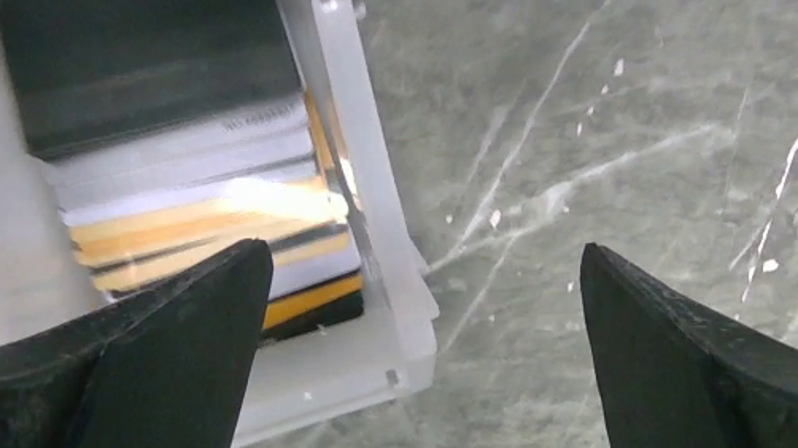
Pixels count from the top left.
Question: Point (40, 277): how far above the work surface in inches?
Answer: 0.0 in.

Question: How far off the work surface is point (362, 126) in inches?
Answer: 3.1 in.

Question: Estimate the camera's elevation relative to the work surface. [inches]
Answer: 9.6 in.

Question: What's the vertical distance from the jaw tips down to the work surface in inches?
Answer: 4.2 in.

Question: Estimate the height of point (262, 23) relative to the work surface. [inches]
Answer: 0.9 in.

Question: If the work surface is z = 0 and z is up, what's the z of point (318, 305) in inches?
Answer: 0.7 in.

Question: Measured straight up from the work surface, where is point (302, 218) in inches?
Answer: 0.8 in.

